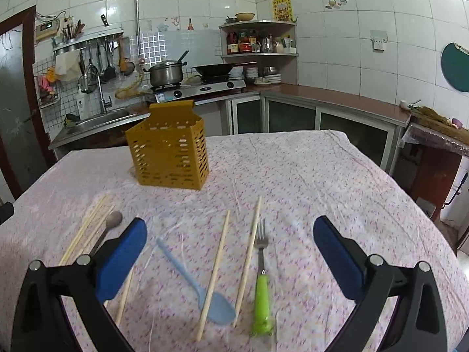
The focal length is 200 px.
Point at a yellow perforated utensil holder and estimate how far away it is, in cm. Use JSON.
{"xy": [169, 149], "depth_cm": 38.0}
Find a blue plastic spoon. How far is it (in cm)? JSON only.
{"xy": [195, 280], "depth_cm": 22.4}
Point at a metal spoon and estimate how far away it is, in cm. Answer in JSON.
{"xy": [108, 226], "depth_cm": 30.6}
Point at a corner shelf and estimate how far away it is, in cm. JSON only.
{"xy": [257, 38], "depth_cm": 179.5}
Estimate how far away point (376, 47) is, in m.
1.077
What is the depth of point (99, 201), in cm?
37.6
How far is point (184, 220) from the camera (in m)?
0.327
